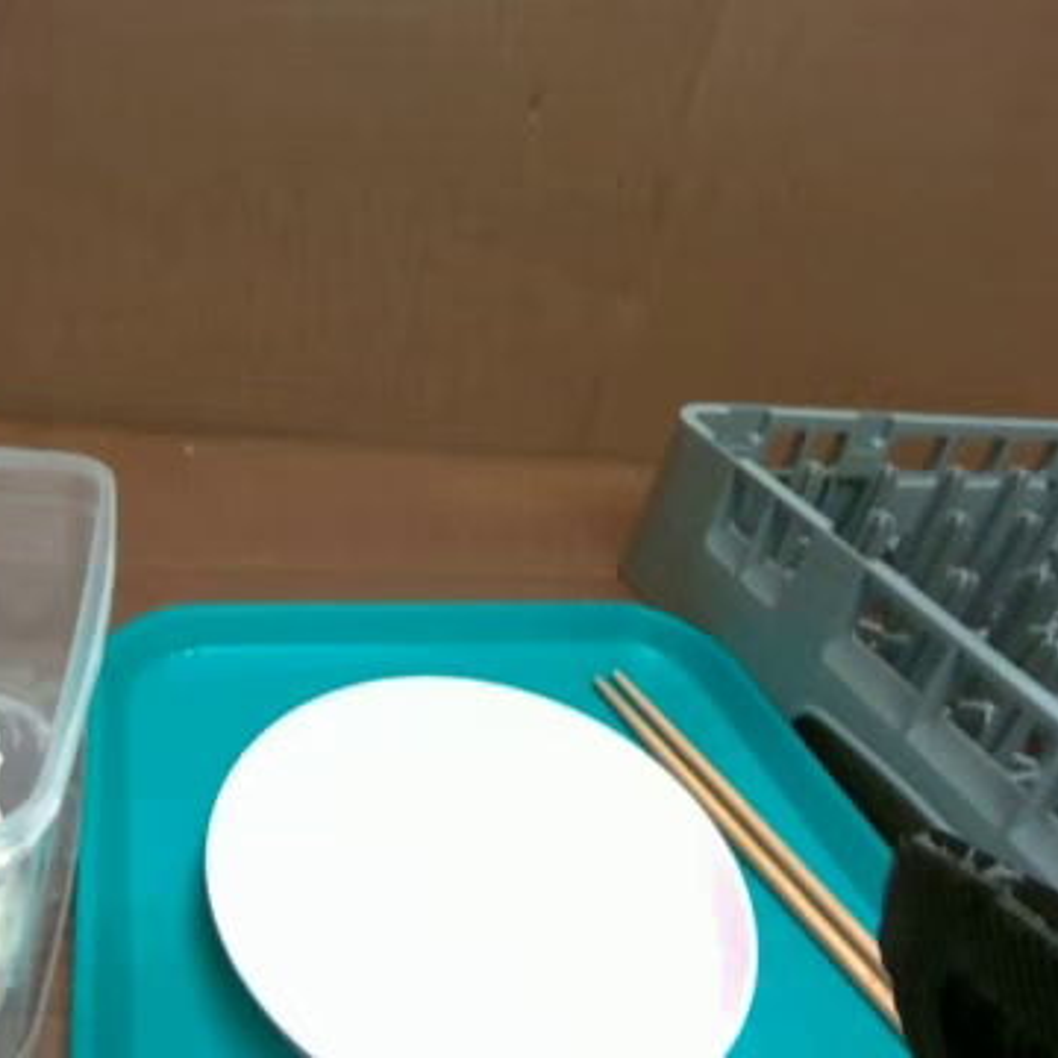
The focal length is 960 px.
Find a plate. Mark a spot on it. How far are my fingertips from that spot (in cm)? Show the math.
Where the fingertips would meet: at (421, 870), depth: about 9.5 cm
Plate: at (477, 894), depth: about 33.3 cm
Ahead = object depth - fingertip depth = 33.3 - 9.5 = 23.8 cm
Right of the fingertips: about 1.7 cm
Down from the fingertips: about 9.3 cm
Distance = sqrt(ahead^2 + right^2 + down^2) = sqrt(23.8^2 + 1.7^2 + 9.3^2) = 25.6 cm
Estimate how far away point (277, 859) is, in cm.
32.5
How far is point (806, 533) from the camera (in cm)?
43.8
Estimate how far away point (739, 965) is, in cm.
30.5
